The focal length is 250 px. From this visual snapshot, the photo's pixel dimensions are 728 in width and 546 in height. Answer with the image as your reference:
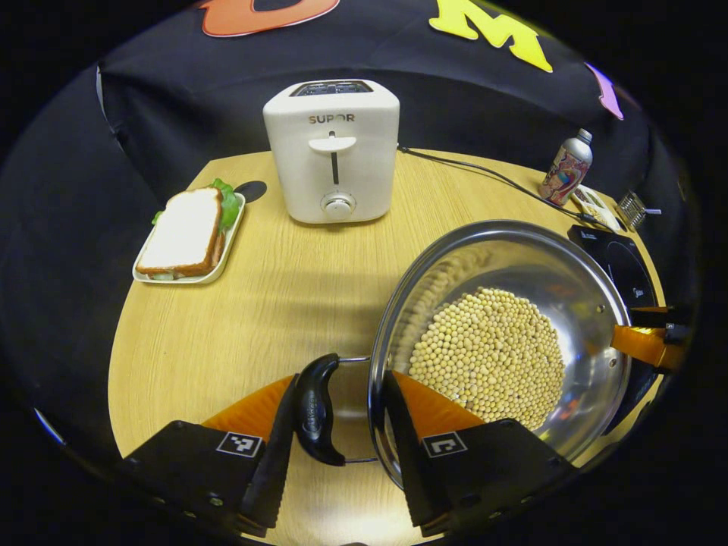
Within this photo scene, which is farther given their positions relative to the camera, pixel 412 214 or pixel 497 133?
pixel 497 133

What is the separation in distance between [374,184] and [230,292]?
18.2 cm

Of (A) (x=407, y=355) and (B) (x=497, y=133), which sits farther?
(B) (x=497, y=133)

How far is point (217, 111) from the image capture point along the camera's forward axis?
31.2cm

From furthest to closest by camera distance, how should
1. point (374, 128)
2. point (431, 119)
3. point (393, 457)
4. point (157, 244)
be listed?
point (431, 119) > point (157, 244) > point (374, 128) > point (393, 457)

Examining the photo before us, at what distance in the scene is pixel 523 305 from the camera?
0.665ft

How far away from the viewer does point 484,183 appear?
34.0 centimetres

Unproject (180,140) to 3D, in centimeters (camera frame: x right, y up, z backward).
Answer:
(-39.1, 33.4, -33.5)

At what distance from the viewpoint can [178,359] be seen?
0.525 feet

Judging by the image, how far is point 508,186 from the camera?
344 mm

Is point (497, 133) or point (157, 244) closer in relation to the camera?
point (157, 244)

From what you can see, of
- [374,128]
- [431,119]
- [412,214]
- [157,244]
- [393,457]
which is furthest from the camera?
[431,119]

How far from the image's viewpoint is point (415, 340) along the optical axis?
18.7cm

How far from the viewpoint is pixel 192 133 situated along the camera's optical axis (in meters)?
0.336

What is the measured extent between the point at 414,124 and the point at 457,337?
474mm

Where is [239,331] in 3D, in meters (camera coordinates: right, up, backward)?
(-0.108, -0.057, -0.185)

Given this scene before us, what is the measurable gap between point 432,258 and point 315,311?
0.362 ft

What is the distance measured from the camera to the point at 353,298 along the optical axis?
0.214 meters

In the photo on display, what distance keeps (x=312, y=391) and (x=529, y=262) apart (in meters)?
0.213

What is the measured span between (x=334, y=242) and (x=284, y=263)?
0.057 metres

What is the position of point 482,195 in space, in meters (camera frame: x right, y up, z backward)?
(0.182, 0.134, -0.321)

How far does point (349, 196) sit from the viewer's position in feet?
0.731

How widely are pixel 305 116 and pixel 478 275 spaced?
211 millimetres
